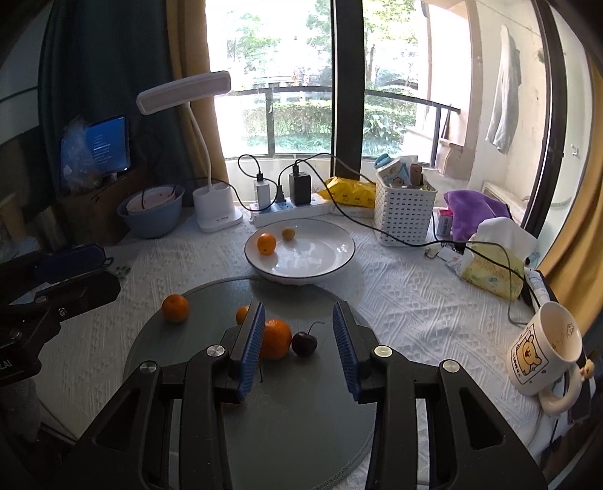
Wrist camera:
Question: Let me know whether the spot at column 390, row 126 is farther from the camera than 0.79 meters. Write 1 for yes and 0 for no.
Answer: 1

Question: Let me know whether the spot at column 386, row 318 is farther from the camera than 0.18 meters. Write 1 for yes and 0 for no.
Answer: 1

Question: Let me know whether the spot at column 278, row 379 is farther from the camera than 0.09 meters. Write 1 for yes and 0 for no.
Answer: 1

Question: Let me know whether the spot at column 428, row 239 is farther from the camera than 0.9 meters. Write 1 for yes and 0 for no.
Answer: 0

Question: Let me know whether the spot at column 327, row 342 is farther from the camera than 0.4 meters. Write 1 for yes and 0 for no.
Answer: 0

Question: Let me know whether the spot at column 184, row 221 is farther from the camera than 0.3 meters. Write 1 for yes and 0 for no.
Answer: 1

